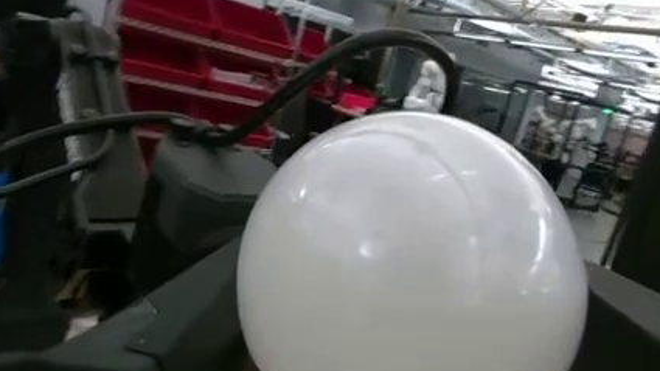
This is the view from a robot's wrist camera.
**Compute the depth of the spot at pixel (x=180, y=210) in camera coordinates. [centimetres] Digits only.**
21.5

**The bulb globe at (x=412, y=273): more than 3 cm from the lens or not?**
Yes.

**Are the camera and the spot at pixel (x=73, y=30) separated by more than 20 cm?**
Yes.

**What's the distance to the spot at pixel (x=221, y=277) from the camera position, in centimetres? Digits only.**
8.3

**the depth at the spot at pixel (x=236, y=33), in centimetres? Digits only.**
320.0

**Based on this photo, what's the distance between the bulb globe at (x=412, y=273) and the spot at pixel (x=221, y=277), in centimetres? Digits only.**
3.3

